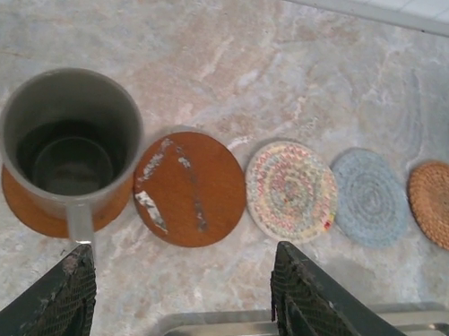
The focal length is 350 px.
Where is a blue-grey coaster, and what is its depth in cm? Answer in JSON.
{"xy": [370, 197], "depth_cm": 38.7}
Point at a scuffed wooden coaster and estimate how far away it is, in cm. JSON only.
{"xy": [188, 189], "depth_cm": 32.7}
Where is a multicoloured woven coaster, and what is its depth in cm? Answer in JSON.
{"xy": [292, 190], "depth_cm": 36.2}
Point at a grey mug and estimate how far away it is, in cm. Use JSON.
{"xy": [71, 140], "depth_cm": 30.3}
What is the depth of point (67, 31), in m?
0.357
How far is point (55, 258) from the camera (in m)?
0.290
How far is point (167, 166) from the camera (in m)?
0.329
